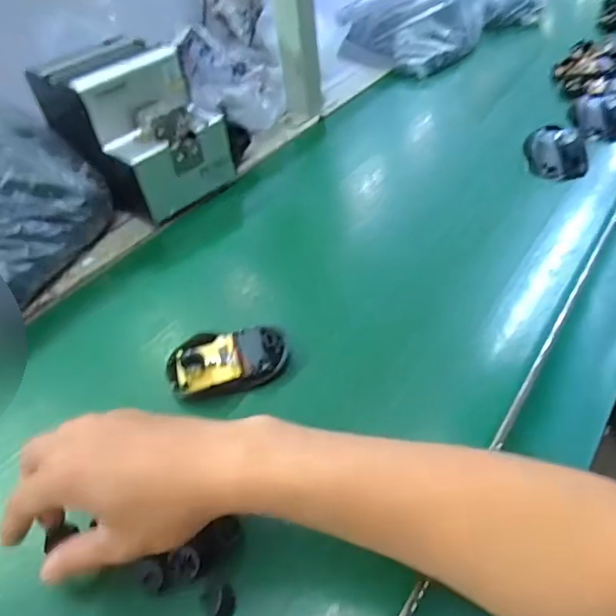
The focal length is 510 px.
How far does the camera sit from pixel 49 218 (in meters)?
0.516

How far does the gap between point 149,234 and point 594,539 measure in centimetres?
48.9

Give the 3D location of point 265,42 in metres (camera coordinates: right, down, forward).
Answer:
(-0.068, -0.426, 0.824)

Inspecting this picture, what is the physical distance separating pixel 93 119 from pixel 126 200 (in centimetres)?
12.2

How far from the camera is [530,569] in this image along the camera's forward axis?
0.766 feet

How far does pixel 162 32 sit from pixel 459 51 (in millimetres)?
482

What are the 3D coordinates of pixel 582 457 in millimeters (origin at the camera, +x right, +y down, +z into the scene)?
(175, 95, 327)

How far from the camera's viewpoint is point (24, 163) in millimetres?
506

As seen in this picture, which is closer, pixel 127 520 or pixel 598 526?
pixel 598 526

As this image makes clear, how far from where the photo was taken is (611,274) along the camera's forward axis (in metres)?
0.448

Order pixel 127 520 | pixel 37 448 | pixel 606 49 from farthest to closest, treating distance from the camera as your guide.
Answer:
pixel 606 49
pixel 37 448
pixel 127 520

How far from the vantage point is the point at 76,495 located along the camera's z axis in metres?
0.245

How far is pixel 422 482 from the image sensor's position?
240 millimetres

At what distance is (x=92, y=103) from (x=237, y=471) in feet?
1.435

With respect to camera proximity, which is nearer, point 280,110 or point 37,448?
point 37,448

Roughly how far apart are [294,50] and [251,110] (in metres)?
0.113

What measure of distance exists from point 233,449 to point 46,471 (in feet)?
0.300

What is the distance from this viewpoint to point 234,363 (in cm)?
40.4

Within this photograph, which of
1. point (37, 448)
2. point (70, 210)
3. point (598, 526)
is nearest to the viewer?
point (598, 526)

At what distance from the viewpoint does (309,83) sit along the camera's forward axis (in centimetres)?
71.0

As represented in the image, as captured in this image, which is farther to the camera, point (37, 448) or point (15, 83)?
point (15, 83)

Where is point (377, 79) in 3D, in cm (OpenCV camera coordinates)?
(10.9, -36.1, 81.2)

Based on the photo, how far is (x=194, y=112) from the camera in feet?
1.934
